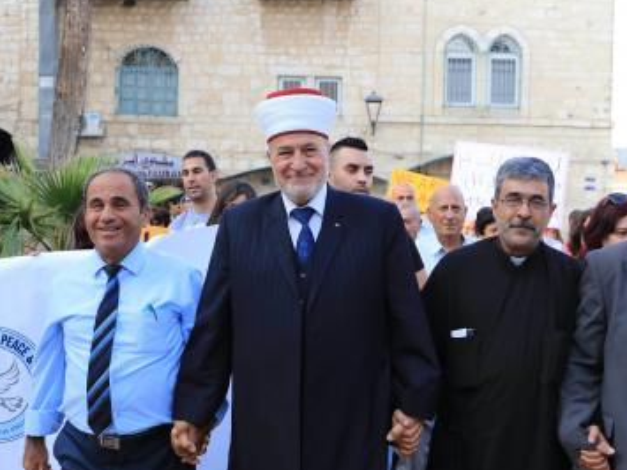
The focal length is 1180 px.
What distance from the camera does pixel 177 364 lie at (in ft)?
13.4

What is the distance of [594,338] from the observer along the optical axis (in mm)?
3886

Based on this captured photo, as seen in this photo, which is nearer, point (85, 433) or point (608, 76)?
point (85, 433)

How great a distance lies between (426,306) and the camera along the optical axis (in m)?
4.13

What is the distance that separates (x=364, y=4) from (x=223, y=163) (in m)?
5.62

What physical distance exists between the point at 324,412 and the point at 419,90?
92.2 ft

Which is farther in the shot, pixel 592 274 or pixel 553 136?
pixel 553 136

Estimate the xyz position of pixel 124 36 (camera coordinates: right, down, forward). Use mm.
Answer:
(-5019, -5250, 31863)

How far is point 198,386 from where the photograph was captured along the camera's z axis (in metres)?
3.93

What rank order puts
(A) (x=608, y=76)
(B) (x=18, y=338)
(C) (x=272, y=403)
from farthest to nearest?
(A) (x=608, y=76) > (B) (x=18, y=338) > (C) (x=272, y=403)

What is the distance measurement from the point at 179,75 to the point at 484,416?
28663 mm

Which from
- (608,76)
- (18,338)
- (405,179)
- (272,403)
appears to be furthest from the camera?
(608,76)

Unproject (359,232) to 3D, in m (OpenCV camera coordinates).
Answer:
(0.15, -0.01, 3.94)

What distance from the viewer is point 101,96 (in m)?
31.7

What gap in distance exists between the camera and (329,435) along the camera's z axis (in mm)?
3785

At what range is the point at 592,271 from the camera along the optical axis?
156 inches

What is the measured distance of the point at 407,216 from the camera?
7475mm

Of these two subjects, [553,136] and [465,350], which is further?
[553,136]

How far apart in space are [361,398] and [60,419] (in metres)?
1.14

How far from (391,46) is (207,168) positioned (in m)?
24.4

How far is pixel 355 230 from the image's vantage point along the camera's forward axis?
155 inches

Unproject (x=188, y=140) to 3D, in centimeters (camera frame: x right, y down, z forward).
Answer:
(-329, -246, 3127)

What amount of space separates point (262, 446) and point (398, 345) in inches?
22.0
